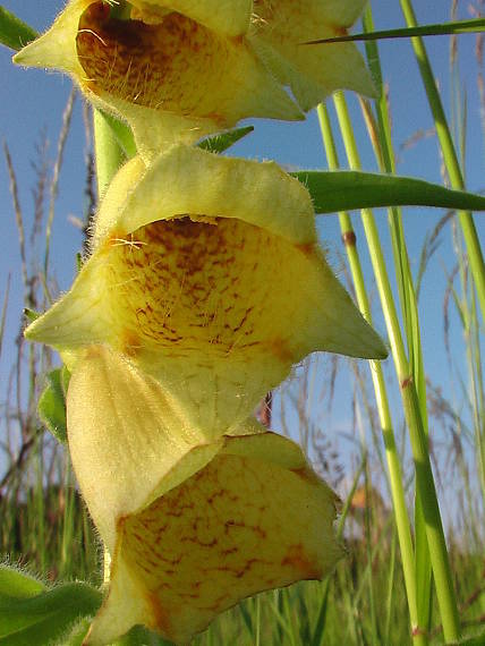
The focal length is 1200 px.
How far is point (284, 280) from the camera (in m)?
0.11
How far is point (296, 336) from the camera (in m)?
0.10
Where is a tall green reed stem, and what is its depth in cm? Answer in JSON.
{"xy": [408, 309], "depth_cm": 15.3}
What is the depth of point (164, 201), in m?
0.10
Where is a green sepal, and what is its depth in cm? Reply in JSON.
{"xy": [54, 402], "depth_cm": 12.7}
